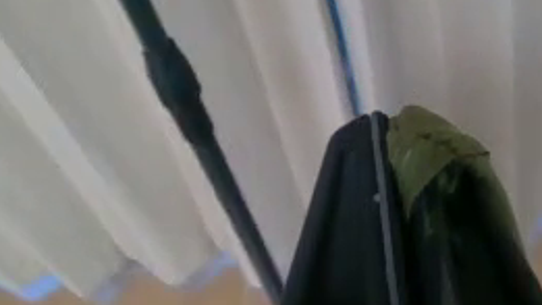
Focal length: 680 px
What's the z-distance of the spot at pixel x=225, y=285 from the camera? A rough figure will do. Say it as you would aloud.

One hundred thirty-one centimetres.

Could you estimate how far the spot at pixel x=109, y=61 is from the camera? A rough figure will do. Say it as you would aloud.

Ninety-one centimetres.

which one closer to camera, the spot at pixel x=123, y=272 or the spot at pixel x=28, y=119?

The spot at pixel x=28, y=119.

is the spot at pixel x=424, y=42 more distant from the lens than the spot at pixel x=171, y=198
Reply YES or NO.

NO.

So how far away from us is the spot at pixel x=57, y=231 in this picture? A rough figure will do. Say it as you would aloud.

One hundred twenty-two centimetres.

